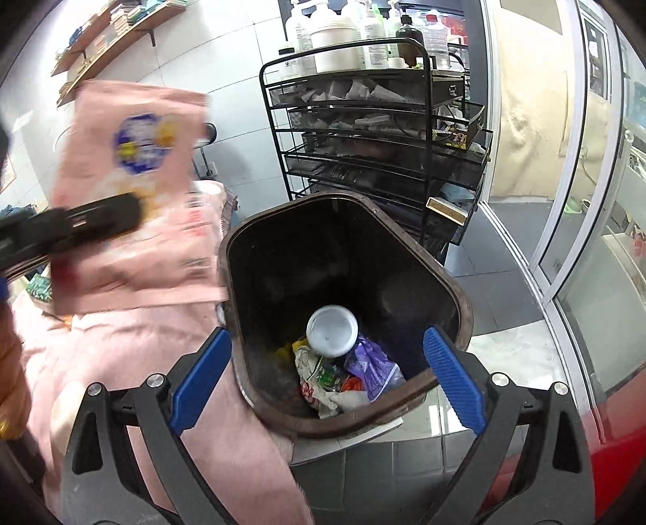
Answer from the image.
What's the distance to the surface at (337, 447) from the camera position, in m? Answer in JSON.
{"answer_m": 0.364}
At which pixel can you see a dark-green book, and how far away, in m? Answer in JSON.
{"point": null, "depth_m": null}
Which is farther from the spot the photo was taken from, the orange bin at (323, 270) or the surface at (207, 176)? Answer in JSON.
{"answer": null}
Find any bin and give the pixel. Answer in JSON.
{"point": [444, 283]}
